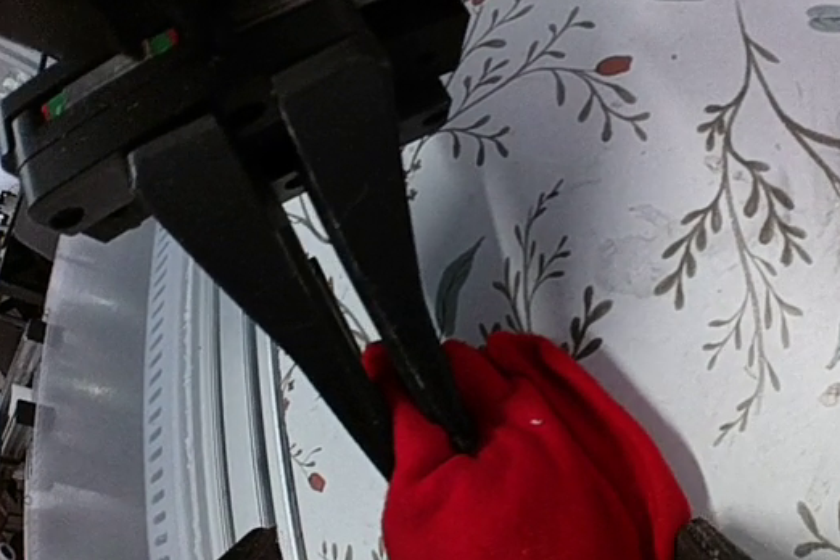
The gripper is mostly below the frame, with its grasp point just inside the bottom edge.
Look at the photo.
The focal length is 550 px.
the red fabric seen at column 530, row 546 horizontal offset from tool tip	right 0.8 cm
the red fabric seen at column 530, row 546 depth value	8.1 cm
